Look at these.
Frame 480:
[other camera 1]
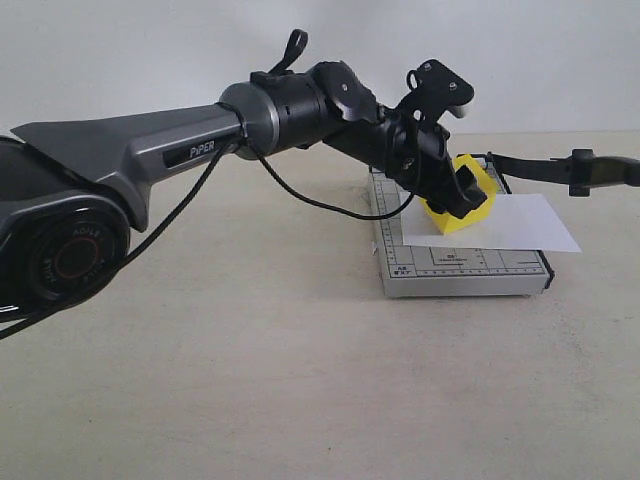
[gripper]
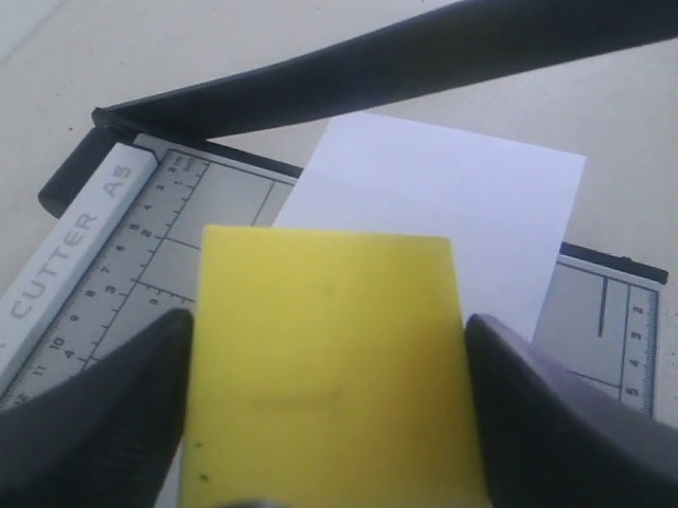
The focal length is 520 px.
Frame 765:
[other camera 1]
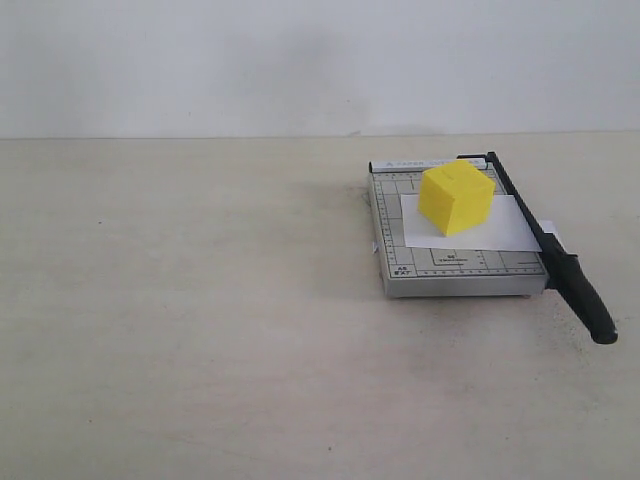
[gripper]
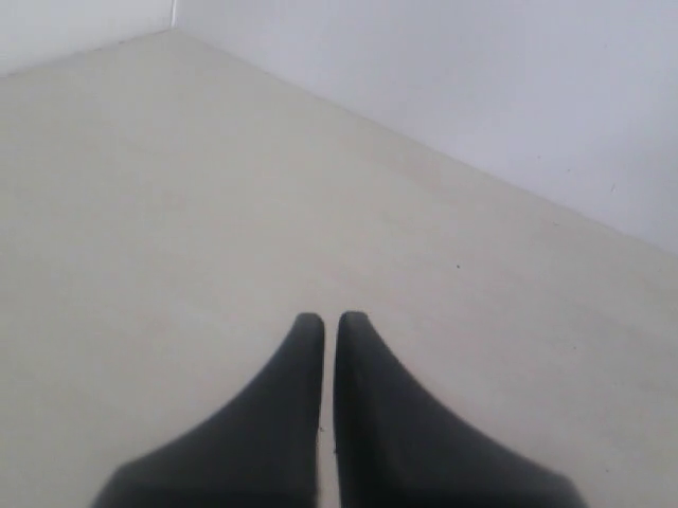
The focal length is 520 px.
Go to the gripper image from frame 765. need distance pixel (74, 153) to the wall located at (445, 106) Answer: 0.412 meters
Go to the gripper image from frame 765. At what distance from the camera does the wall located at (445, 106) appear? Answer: 0.636 meters
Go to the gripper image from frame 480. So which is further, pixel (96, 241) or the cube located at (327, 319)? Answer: pixel (96, 241)
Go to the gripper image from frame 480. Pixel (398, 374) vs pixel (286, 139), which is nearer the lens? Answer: pixel (398, 374)
